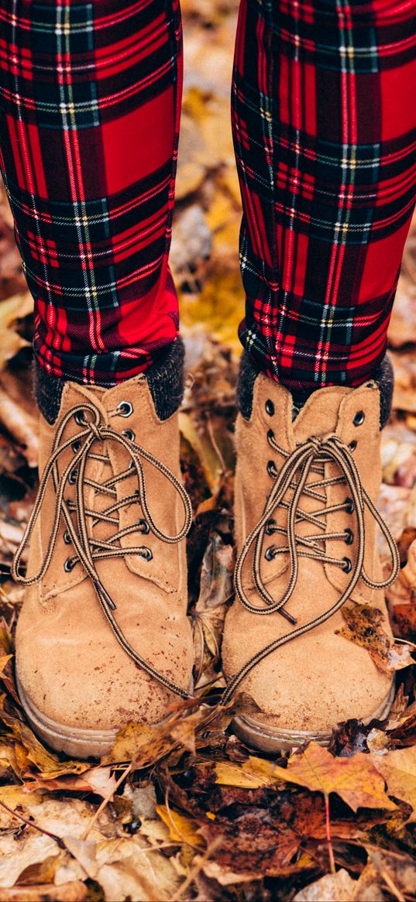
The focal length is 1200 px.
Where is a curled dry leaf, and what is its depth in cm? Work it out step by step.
Location: (212, 610)
Endpoints: (201, 687), (219, 536)
Size in the image = √((219 − 201)² + (687 − 536)²) = 152 px
Real size ≈ 9.9 cm
Distance = focal length × real size ÷ size in the image = 1200 × 9.9 ÷ 152 = 78.2 cm
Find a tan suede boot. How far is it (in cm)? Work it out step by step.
Location: (105, 571)
Endpoints: (94, 755), (116, 387)
Size in the image = √((116 − 94)² + (755 − 387)²) = 369 px
Real size ≈ 22.3 cm
Distance = focal length × real size ÷ size in the image = 1200 × 22.3 ÷ 369 = 72.5 cm
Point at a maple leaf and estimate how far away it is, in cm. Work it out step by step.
Location: (315, 776)
Endpoints: (215, 764), (383, 783)
Size in the image = √((383 − 215)² + (783 − 764)²) = 169 px
Real size ≈ 9.1 cm
Distance = focal length × real size ÷ size in the image = 1200 × 9.1 ÷ 169 = 64.6 cm
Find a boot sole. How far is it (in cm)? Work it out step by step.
Location: (293, 737)
Endpoints: (241, 739), (387, 714)
Size in the image = √((387 − 241)² + (739 − 714)²) = 148 px
Real size ≈ 8.5 cm
Distance = focal length × real size ÷ size in the image = 1200 × 8.5 ÷ 148 = 68.9 cm
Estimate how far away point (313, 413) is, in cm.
71.9
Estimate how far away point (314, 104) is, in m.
0.629
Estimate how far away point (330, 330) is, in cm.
69.6
